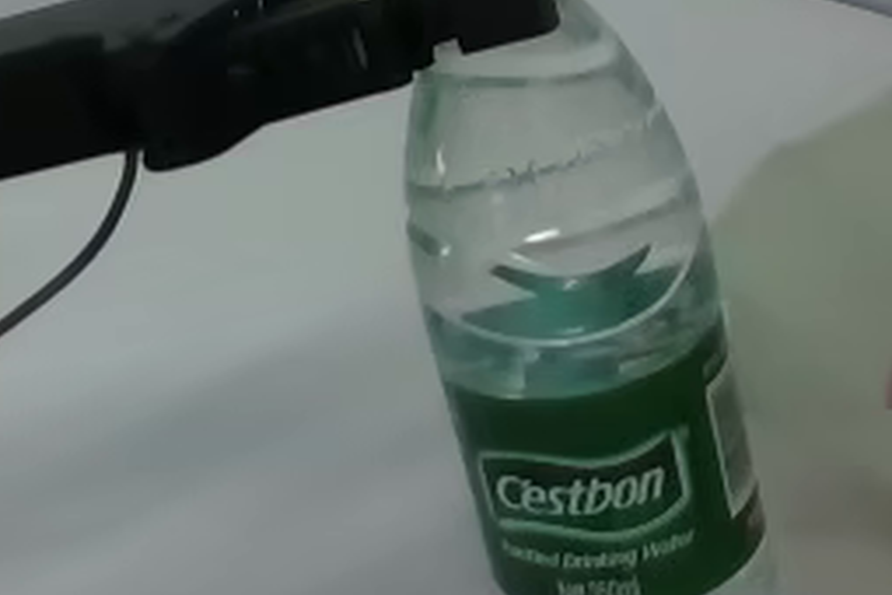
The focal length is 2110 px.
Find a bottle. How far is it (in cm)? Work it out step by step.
Position in the image: (585, 393)
Endpoints: (440, 364), (723, 301)
Size in the image = sqrt((723 - 440)**2 + (364 - 301)**2) = 290 px
Physical size ~ 5.6 cm
Depth = focal length * physical size / size in the image = 2110 * 5.6 / 290 = 40.7 cm
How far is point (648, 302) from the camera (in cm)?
39.5
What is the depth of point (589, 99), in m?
0.387
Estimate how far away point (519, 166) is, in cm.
38.9
